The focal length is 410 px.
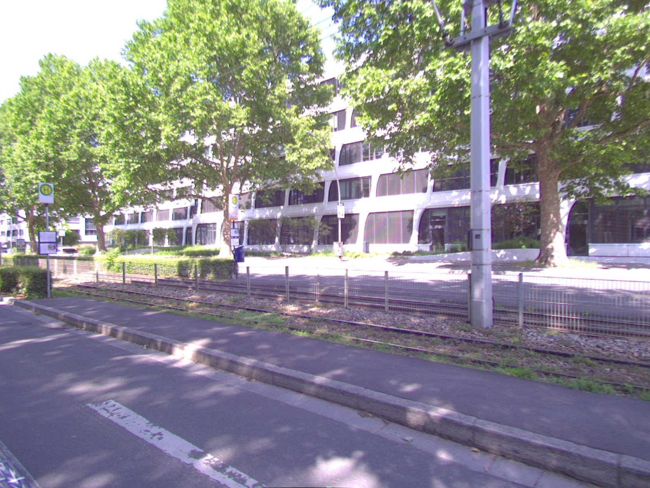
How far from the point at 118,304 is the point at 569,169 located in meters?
21.4

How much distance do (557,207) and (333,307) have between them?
51.2 feet

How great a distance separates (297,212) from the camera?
45.5 meters

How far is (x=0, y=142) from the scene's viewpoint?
57.0 meters

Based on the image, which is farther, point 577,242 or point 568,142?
point 577,242

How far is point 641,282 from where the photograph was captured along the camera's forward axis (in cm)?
1423

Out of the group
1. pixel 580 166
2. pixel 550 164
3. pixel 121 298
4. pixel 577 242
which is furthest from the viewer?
pixel 577 242

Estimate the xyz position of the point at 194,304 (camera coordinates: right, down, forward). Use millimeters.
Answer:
(-3456, 1559, 10592)

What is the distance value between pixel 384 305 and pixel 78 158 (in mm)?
43784

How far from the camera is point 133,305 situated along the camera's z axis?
10270 mm

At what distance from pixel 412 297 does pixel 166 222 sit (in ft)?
231

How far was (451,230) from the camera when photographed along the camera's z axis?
3498 cm

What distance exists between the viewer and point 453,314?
28.5 ft

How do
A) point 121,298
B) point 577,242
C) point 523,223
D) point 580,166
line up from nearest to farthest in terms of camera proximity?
point 121,298 → point 580,166 → point 523,223 → point 577,242

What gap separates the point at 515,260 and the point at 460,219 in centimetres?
1002

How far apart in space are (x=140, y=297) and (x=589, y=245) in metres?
29.4

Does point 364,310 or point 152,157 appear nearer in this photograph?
point 364,310

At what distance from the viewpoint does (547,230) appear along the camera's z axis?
2028 centimetres

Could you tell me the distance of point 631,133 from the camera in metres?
18.0

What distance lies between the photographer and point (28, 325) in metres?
8.10

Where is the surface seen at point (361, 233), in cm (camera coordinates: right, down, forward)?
(357, -105, 4038)

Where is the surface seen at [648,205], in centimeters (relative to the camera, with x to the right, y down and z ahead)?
(2080, -240, 2715)

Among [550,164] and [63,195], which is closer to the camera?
[550,164]
